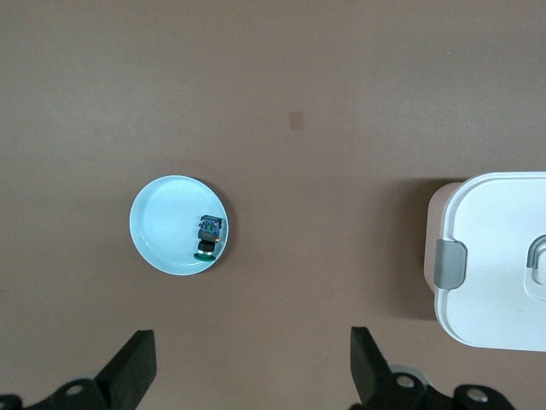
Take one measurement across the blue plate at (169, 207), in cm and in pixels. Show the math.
True size ~ 18.0 cm
Edges: (179, 176), (179, 274)
Size in pixels = 274 - 176 = 98 px
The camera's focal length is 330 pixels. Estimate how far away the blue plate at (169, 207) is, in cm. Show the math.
Distance from the camera = focal length * true size / size in pixels = 330 * 18.0 / 98 = 60.6 cm
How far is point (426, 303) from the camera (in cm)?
58.8
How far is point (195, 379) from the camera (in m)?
0.658
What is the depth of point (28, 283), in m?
0.658
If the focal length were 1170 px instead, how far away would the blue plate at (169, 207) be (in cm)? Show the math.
Distance from the camera = focal length * true size / size in pixels = 1170 * 18.0 / 98 = 214.9 cm
